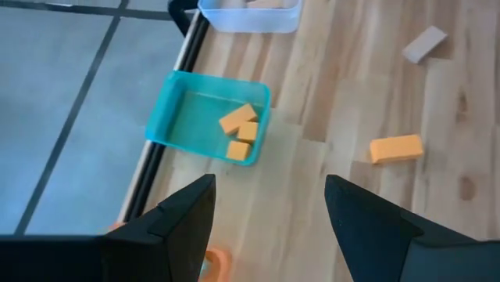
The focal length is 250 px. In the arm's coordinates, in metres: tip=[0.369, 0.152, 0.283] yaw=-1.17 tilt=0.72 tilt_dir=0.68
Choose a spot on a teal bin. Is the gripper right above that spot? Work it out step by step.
Teal bin: pixel (200, 97)
Spot straight below the gripper: (305, 218)
Gap right in the picture ≈ -0.178 m
Gap up in the picture ≈ 0.219 m
Picture right, in the arm's axes = (cos(yaw), sin(yaw)) = (cos(-1.17), sin(-1.17)) = (0.390, -0.921)
Picture up, in the arm's axes = (-sin(yaw), cos(yaw)) = (0.921, 0.390)
Move = gap right × picture right + gap up × picture up = -0.178 × (0.390, -0.921) + 0.219 × (0.921, 0.390) = (0.132, 0.249) m
Goal = tip + move = (0.369, 0.152) + (0.132, 0.249) = (0.501, 0.401) m
Distance to move = √(0.132² + 0.249²) = 0.282 m
Lined up (within 0.02 m)? 0.282 ≥ 0.02, so no
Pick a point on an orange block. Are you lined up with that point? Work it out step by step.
Orange block: pixel (247, 132)
Spot straight below the gripper: (305, 218)
Gap right in the picture ≈ -0.081 m
Gap up in the picture ≈ 0.131 m
Picture right, in the arm's axes = (cos(yaw), sin(yaw)) = (cos(-1.17), sin(-1.17)) = (0.390, -0.921)
Picture up, in the arm's axes = (-sin(yaw), cos(yaw)) = (0.921, 0.390)
Move = gap right × picture right + gap up × picture up = -0.081 × (0.390, -0.921) + 0.131 × (0.921, 0.390) = (0.089, 0.126) m
Goal = tip + move = (0.369, 0.152) + (0.089, 0.126) = (0.458, 0.278) m
Distance to move = √(0.089² + 0.126²) = 0.154 m
Lined up (within 0.02 m)? 0.154 ≥ 0.02, so no
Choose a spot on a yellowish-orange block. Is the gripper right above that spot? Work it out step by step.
Yellowish-orange block: pixel (400, 148)
Spot straight below the gripper: (305, 218)
Gap right in the picture ≈ 0.137 m
Gap up in the picture ≈ 0.090 m
Picture right, in the arm's axes = (cos(yaw), sin(yaw)) = (cos(-1.17), sin(-1.17)) = (0.390, -0.921)
Picture up, in the arm's axes = (-sin(yaw), cos(yaw)) = (0.921, 0.390)
Move = gap right × picture right + gap up × picture up = 0.137 × (0.390, -0.921) + 0.090 × (0.921, 0.390) = (0.136, -0.091) m
Goal = tip + move = (0.369, 0.152) + (0.136, -0.091) = (0.505, 0.061) m
Distance to move = √(0.136² + (-0.091)²) = 0.164 m
Lined up (within 0.02 m)? 0.164 ≥ 0.02, so no
